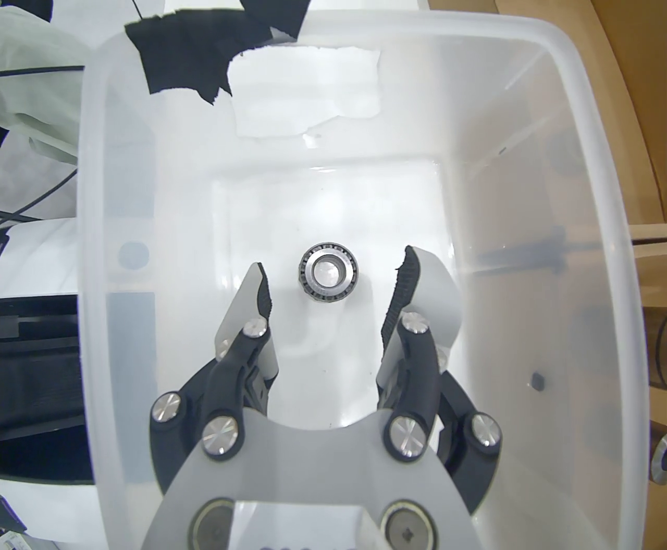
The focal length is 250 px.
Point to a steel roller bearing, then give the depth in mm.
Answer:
(326, 271), 164 mm

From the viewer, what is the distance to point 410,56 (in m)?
0.10

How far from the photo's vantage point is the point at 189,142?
0.15 meters

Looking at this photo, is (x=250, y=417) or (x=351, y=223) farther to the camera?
(x=351, y=223)

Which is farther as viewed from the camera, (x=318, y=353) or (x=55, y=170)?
(x=55, y=170)

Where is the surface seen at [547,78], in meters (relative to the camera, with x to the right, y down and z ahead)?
(0.096, -0.082, 0.098)

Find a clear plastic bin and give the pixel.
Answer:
[577, 218]

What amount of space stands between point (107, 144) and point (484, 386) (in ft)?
0.77

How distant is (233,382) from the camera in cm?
6.9

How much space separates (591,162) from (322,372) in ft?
0.57

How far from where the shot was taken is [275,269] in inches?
6.79

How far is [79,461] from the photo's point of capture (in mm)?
369

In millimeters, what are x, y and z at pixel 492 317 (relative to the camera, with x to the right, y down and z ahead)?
(105, 34, 154)

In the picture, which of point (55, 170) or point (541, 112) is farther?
point (55, 170)

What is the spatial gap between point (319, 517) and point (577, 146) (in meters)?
0.15

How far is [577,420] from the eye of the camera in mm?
100

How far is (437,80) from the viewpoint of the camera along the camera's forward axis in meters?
0.12

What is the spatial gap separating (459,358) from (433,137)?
0.15 metres

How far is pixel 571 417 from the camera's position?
10.3 cm
